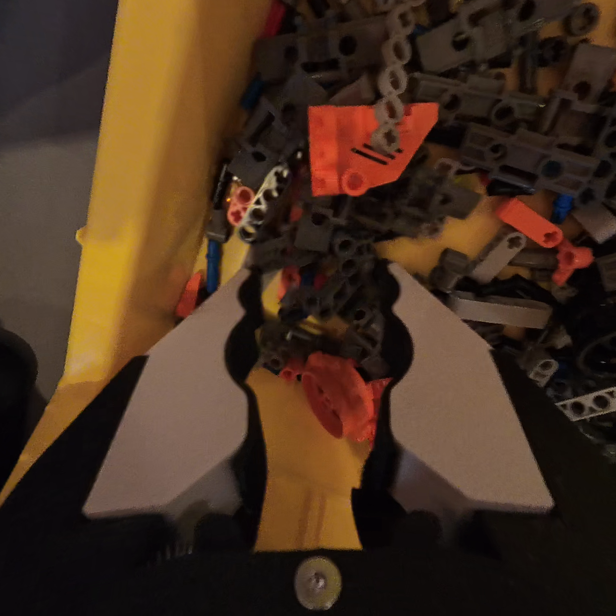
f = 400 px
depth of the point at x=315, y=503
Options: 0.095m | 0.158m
0.158m
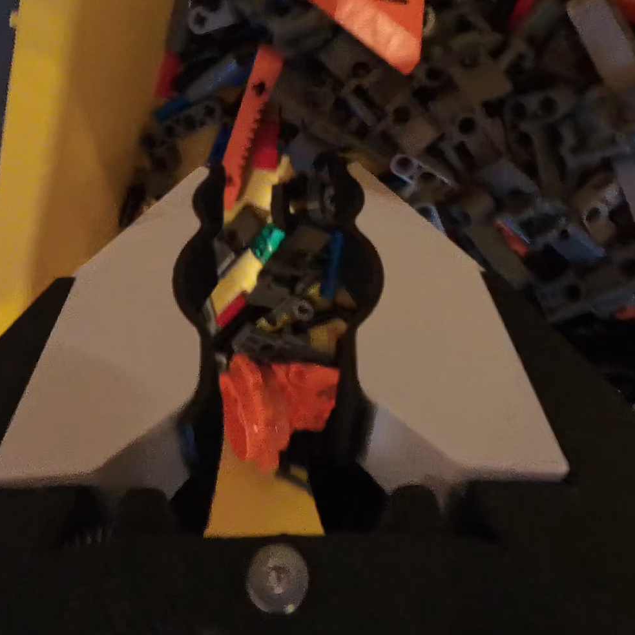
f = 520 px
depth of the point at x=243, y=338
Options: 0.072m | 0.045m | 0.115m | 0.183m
0.183m
